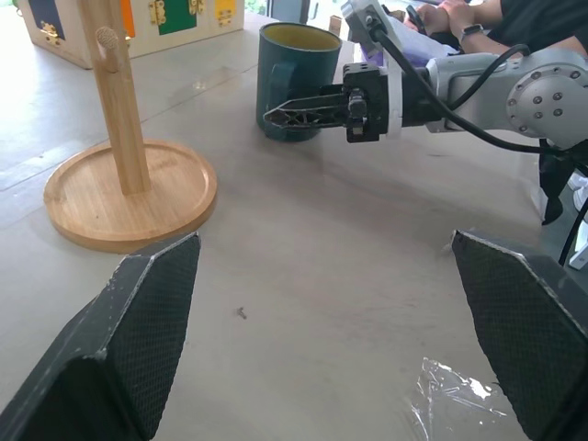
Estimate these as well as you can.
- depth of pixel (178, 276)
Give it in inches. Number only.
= 3.3
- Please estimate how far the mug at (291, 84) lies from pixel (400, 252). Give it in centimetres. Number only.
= 16.7
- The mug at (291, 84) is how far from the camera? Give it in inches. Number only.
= 12.1
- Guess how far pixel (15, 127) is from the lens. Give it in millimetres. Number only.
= 317
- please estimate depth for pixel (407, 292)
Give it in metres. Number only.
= 0.235
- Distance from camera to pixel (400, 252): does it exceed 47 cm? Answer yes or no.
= no
